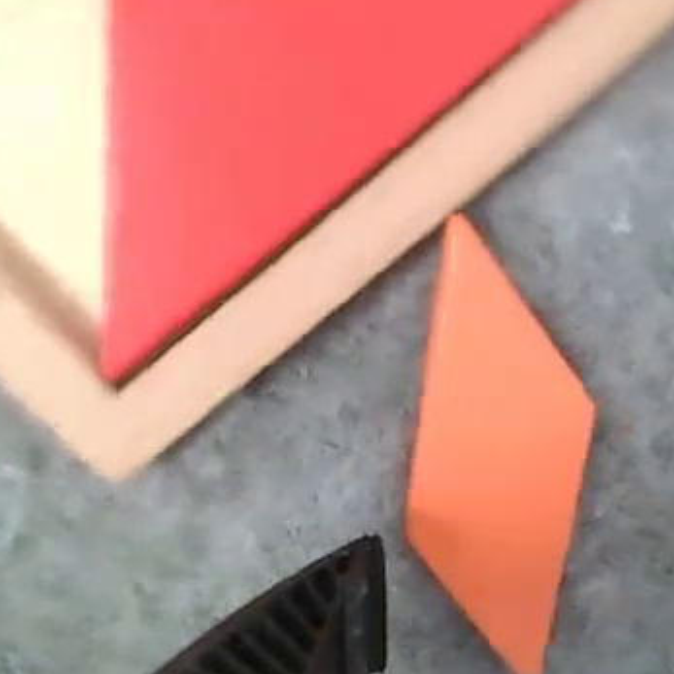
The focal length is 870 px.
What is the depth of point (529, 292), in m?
0.135
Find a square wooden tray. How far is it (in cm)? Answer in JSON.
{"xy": [391, 224], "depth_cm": 12.2}
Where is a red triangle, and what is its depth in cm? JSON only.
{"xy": [292, 98], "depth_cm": 11.4}
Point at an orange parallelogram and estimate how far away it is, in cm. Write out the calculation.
Position in the image: (498, 471)
Endpoints: (415, 440), (586, 462)
Span in the image = √((586 − 415)² + (462 − 440)²) = 172 px
Real span ≈ 2.7 cm
Distance from the camera = focal length × real span ÷ span in the image = 870 × 2.7 ÷ 172 = 13.7 cm
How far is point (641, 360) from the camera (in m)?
0.140
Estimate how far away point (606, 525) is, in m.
0.146
